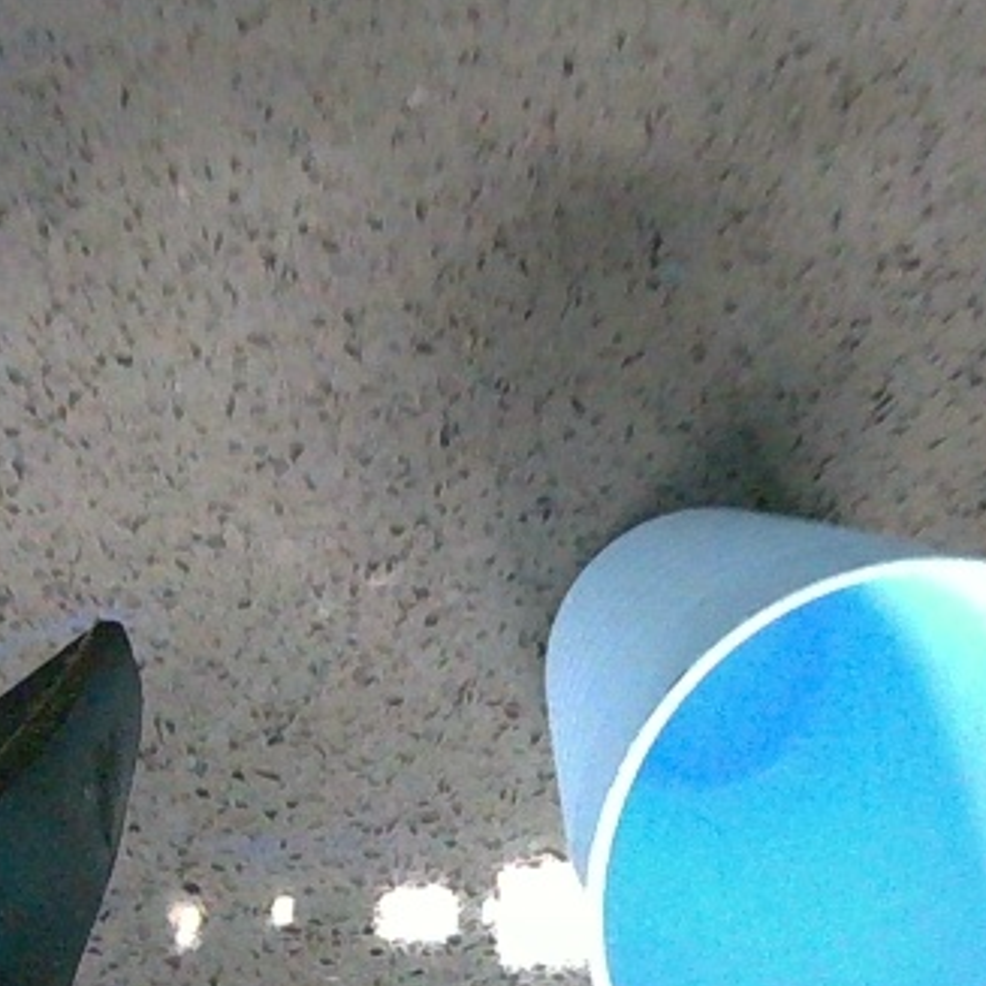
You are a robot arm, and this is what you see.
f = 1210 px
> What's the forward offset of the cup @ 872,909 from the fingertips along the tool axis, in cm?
About 3.8 centimeters along the axis.
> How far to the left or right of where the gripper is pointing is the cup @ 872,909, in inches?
From here, 1.8 inches to the right.
